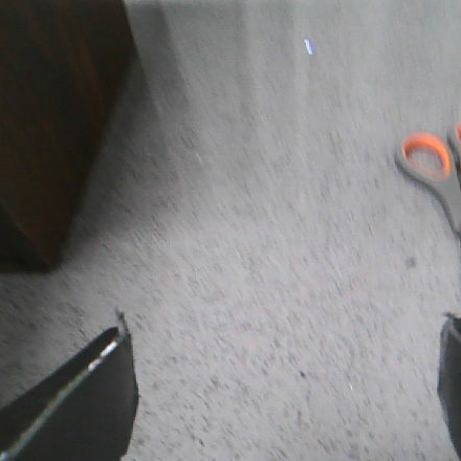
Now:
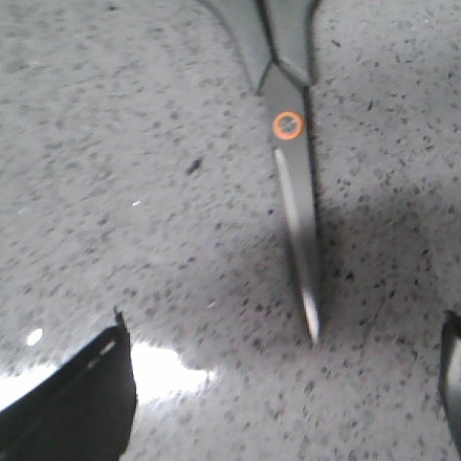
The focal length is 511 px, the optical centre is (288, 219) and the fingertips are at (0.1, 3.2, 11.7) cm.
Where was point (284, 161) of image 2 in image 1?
out of view
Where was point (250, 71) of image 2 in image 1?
[455, 220]
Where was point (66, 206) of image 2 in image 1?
[330, 264]
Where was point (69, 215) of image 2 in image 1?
[331, 267]
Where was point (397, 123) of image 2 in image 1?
out of view
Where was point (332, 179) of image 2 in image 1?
out of view
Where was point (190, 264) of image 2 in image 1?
[399, 312]
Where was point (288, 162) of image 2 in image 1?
out of view
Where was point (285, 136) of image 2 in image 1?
out of view
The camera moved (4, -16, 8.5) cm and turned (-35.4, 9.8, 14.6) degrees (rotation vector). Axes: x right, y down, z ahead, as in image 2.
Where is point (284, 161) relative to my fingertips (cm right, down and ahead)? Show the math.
Match in image 1: out of view, so can't triangulate
Depth ≈ 19.4 cm
Right of the camera = (x − centre x) × depth ÷ focal length = (284 − 288) × 19.4 ÷ 511 = -0.2 cm
Down from the camera = (y − centre y) × depth ÷ focal length = (161 − 219) × 19.4 ÷ 511 = -2.2 cm
Offset = (right, down, depth) − fingertips = (-0.2, -2.2, 19.4) − (0.1, 3.2, 11.7) = (-0.3, -5.4, 7.7) cm
Between the fingers? no
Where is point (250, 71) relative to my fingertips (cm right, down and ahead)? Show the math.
Match in image 1: (455, 220)
Lens distortion: small
With the camera's turn undone = (455, 220) rotated by (35.4, -9.8, -14.6) degrees = (337, -175)
Disparity in y = -175 − 71 = -246 px
Pixels from centre = -175 − 219 = -394 px
Depth = (focal length × move down − pixels from centre × move ahead) ÷ disparity = (511 × (-16) − (-394) × 8.5) ÷ (-246) = (-8176 − (-3349)) ÷ (-246) = -4827 ÷ (-246) = 19.6 cm
Right of the camera = (x − centre x) × depth ÷ focal length = (250 − 288) × 19.6 ÷ 511 = -1.5 cm
Down from the camera = (y − centre y) × depth ÷ focal length = (71 − 219) × 19.6 ÷ 511 = -5.7 cm
Offset = (right, down, depth) − fingertips = (-1.5, -5.7, 19.6) − (0.1, 3.2, 11.7) = (-1.6, -8.9, 7.9) cm
Between the fingers? no
